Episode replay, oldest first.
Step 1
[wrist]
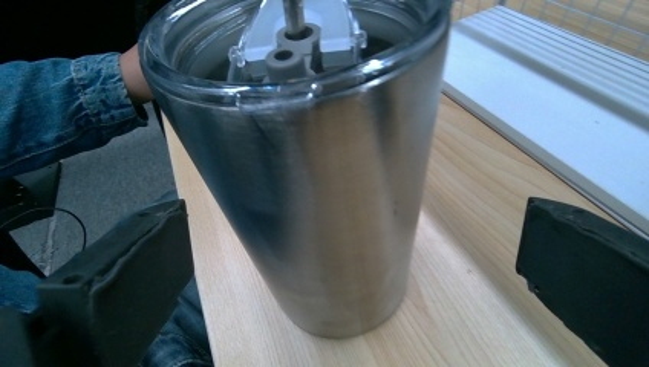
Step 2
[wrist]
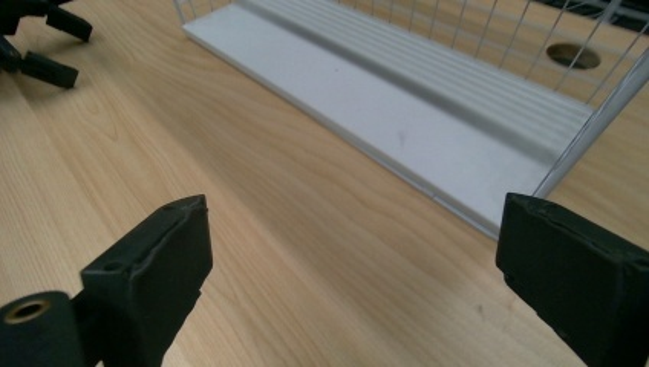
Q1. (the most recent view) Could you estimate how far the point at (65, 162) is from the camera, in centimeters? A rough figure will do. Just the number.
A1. 28

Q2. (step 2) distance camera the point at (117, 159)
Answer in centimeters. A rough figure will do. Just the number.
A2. 28

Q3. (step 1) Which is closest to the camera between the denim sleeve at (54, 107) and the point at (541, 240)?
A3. point at (541, 240)

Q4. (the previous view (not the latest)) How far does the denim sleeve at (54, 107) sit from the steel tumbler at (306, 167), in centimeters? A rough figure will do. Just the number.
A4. 36

